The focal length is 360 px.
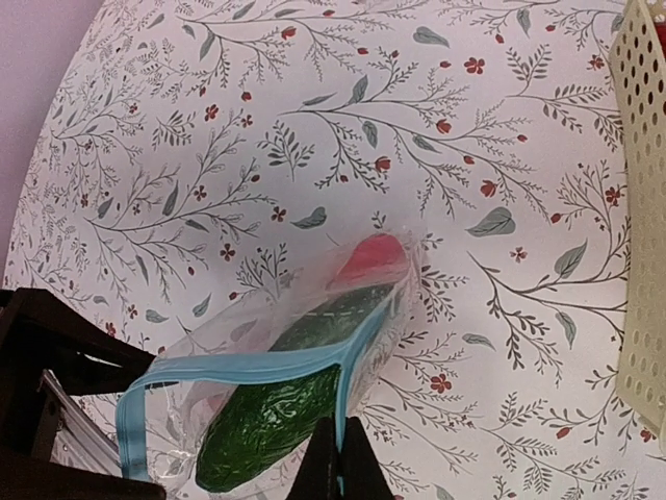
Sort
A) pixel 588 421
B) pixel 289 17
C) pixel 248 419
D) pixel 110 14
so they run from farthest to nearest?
pixel 110 14
pixel 289 17
pixel 588 421
pixel 248 419

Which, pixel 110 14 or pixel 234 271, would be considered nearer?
pixel 234 271

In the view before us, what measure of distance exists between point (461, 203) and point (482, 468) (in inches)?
7.53

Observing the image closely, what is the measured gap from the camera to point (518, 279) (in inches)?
8.47

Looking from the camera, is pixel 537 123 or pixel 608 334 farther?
pixel 537 123

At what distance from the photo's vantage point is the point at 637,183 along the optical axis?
0.579 feet

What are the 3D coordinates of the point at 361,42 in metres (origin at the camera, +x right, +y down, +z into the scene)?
(0.023, -0.174, 0.266)

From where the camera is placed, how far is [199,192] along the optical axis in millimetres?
298

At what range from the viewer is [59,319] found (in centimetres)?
12.5

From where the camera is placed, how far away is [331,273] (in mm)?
252

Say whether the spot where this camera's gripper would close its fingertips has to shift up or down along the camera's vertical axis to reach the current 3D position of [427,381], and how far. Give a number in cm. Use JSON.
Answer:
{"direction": "down", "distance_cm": 3.9}

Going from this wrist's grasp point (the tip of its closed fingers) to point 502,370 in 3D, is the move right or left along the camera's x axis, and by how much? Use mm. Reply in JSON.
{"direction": "right", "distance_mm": 112}

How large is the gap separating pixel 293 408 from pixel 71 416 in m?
0.415

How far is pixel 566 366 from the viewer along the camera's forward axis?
198 millimetres

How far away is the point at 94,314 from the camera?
0.333 m

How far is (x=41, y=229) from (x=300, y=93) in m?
0.423

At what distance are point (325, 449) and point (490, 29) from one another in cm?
30.5

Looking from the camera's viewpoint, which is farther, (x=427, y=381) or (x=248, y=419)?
(x=427, y=381)

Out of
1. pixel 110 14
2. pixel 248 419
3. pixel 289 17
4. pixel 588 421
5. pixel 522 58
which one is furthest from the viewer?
pixel 110 14

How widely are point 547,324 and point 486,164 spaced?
118 millimetres

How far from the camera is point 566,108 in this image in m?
0.212

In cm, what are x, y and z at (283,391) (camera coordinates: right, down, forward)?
(-2.1, 6.0, 14.0)

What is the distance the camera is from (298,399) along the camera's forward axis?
13.9 cm

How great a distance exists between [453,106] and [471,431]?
0.768ft

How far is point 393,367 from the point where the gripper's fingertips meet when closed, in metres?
0.150

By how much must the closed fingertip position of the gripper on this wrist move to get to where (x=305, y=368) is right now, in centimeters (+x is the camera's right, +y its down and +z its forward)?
(-1.3, -0.3, 4.8)

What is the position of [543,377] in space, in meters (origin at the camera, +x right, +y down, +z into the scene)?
(0.143, 0.088, 0.202)
